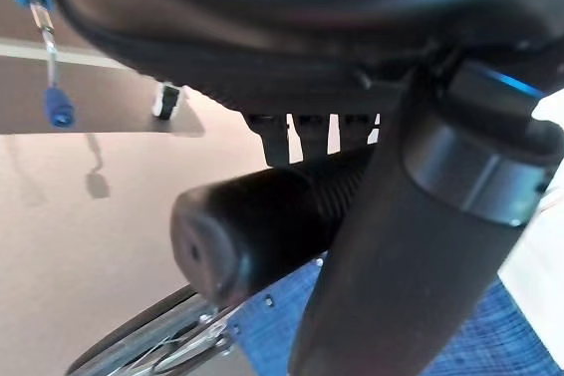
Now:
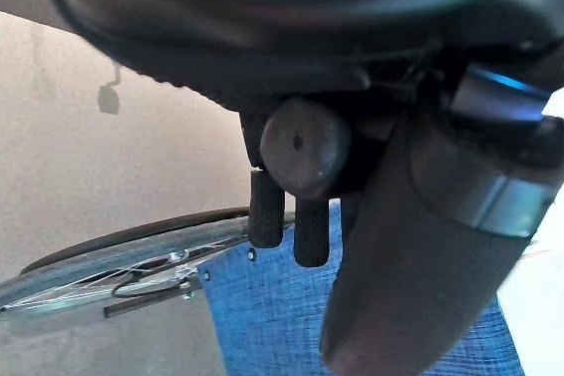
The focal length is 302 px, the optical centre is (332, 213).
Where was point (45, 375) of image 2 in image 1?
out of view
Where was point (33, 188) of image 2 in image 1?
[51, 293]
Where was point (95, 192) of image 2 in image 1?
[110, 277]
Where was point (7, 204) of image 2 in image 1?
[32, 317]
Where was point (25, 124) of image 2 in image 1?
[26, 234]
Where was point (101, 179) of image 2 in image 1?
[112, 262]
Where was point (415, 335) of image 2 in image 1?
on the gripper
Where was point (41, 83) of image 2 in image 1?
[29, 190]
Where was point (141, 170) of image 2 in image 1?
[147, 240]
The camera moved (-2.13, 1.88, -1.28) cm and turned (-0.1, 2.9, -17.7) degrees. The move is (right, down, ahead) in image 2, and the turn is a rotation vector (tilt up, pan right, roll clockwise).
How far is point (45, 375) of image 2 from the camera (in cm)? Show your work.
Match in image 1: out of view, so can't triangulate
Depth ≈ 38.6 cm
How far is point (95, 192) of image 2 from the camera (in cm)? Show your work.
Match in image 1: (110, 277)
Lens distortion: small
With the camera's turn undone = (110, 277) rotated by (0.1, -2.9, 17.7) degrees = (76, 203)
Disparity in x = 76 − 95 = -19 px
Pixels from centre = 76 − 332 = -256 px
Depth = (focal length × move right − pixels from centre × move ahead) ÷ disparity = (302 × (-2.13) − (-256) × (-1.28)) ÷ (-19) = (-643.26 − 327.68) ÷ (-19) = -970.94 ÷ (-19) = 51.1 cm
